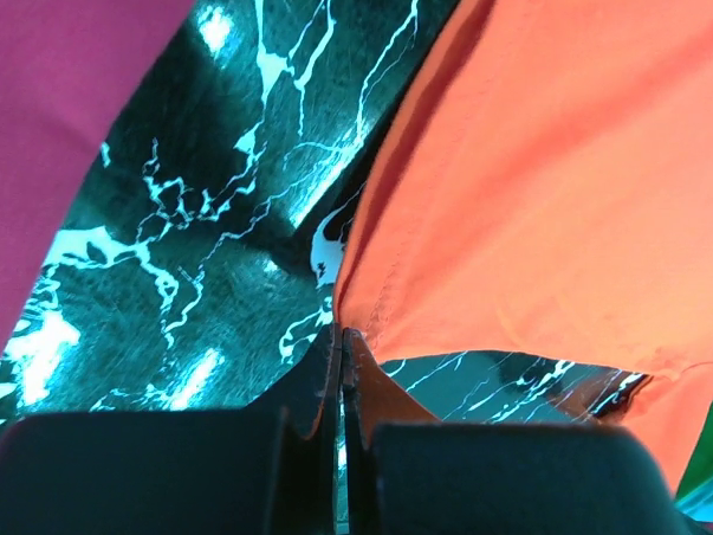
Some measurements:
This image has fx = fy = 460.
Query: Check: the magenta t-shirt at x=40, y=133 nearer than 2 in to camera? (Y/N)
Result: N
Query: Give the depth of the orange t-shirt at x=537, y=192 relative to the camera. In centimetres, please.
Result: 19 cm
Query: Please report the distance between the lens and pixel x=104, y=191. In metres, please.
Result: 0.12 m
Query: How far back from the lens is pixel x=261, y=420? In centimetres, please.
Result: 4 cm
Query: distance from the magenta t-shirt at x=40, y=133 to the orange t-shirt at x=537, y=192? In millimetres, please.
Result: 169 mm
